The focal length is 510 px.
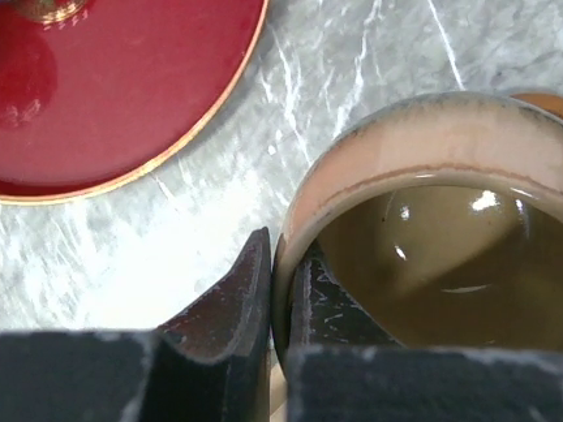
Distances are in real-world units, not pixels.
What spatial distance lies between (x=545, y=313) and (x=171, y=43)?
0.264 metres

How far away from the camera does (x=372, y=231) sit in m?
0.167

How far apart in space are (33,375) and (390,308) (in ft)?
0.485

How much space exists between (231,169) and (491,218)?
0.196 meters

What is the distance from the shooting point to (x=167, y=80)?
0.323 m

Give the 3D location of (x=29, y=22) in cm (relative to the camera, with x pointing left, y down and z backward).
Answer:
(16.2, -12.1, -33.0)

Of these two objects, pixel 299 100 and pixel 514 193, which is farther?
pixel 299 100

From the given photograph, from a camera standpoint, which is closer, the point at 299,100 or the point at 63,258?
the point at 299,100

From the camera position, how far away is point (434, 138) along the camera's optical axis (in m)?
0.108

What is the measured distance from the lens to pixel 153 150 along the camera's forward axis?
12.83 inches

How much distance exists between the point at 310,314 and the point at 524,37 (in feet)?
0.938

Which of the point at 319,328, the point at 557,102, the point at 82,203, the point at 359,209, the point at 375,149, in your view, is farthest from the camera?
the point at 82,203

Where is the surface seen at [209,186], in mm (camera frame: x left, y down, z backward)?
(46, -16, -330)

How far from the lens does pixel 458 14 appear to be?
0.997 feet

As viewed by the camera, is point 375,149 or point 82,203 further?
point 82,203

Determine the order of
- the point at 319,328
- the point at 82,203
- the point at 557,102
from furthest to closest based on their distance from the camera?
the point at 82,203 > the point at 557,102 > the point at 319,328

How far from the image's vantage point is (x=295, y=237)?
0.116 meters

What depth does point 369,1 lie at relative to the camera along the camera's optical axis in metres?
0.309

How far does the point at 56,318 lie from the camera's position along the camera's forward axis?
1.146ft

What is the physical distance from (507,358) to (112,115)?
0.328m

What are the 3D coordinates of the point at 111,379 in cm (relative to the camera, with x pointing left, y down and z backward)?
(1.1, 1.1, -3.4)

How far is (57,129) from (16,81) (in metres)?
0.042

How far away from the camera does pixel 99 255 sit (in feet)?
1.124
